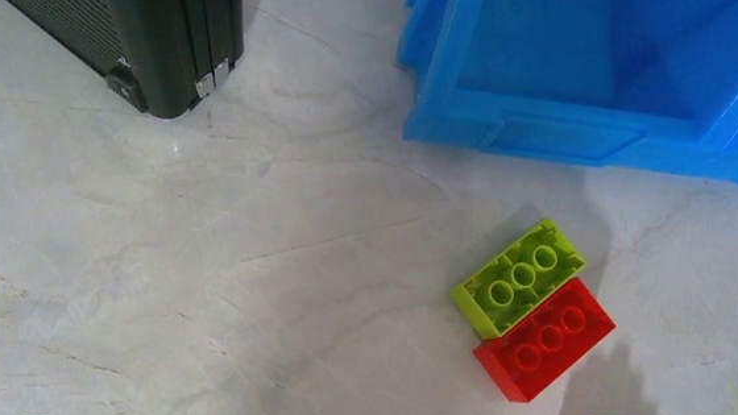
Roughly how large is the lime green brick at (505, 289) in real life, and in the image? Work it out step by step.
Actual size ≈ 6.7 cm
Edges: (468, 318), (569, 242)
Size in pixels = √((569 − 468)² + (318 − 242)²) = 126 px
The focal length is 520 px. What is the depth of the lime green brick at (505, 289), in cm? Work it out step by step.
Distance = focal length × actual size / size in pixels = 520 × 6.7 / 126 = 27.7 cm
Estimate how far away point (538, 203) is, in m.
0.30
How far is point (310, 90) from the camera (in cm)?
29.6
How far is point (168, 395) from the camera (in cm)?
24.8
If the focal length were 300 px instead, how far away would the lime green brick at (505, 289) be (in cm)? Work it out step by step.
Distance = focal length × actual size / size in pixels = 300 × 6.7 / 126 = 16.0 cm
